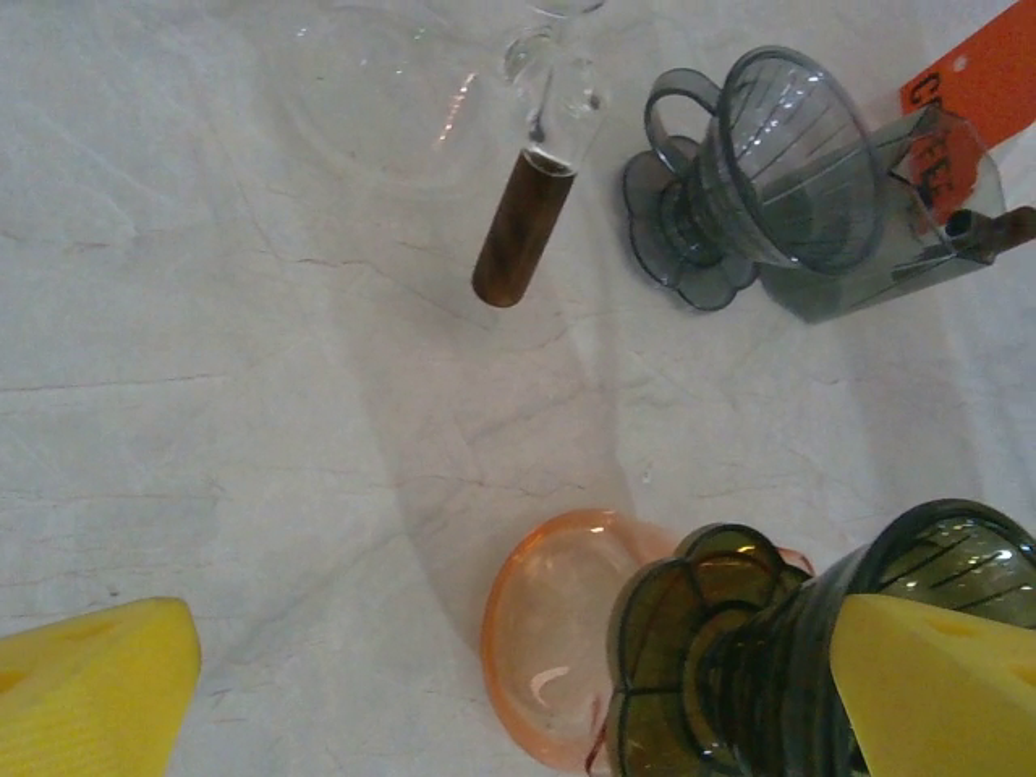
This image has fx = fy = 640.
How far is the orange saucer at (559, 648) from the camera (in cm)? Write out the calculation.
True size ≈ 10.2 cm
Edge pixels: (513, 738), (606, 510)
Size in pixels = √((606 − 513)² + (738 − 510)²) = 246 px
Depth = focal length × true size ÷ size in pixels = 640 × 10.2 ÷ 246 = 26.5 cm
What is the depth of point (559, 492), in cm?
28.4
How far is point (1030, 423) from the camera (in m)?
0.488
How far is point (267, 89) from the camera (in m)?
0.254
